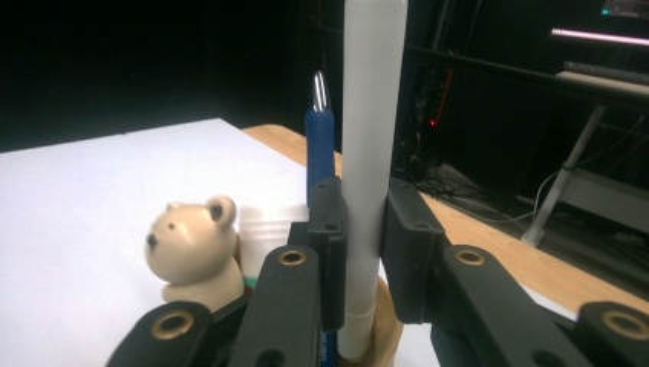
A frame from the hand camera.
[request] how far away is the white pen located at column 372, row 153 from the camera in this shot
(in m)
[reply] Depth: 0.081 m.
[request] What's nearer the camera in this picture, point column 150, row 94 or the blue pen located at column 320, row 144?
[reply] The blue pen located at column 320, row 144 is closest.
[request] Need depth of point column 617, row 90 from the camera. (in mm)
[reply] The depth is 741 mm.
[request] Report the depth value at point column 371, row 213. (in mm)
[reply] Roughly 85 mm.
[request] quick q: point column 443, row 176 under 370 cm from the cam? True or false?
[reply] True
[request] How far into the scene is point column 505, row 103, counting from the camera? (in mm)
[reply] About 1531 mm.
